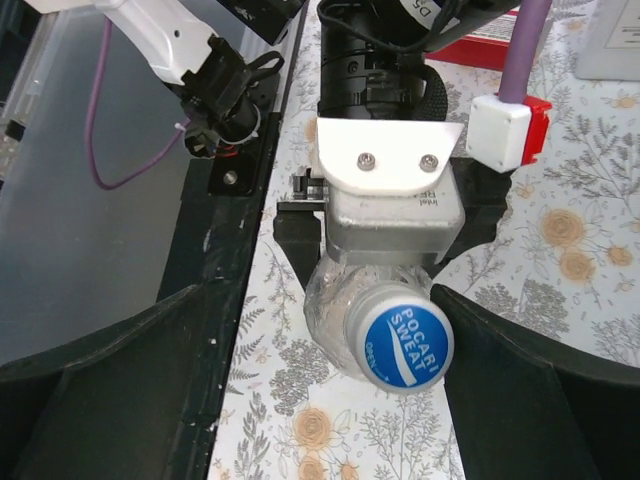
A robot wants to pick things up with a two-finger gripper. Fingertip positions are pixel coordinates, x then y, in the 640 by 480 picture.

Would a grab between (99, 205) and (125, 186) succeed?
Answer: No

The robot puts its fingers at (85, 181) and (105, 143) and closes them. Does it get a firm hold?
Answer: Yes

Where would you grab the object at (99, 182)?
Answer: [[98, 155], [113, 196]]

